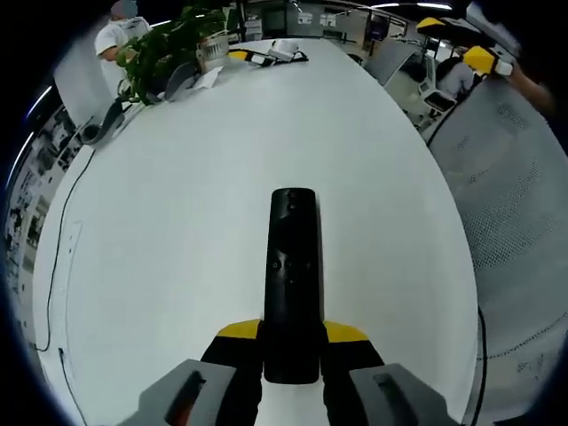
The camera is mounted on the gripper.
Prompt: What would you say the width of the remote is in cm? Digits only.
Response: 3.7

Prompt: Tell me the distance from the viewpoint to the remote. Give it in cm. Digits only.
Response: 11.4

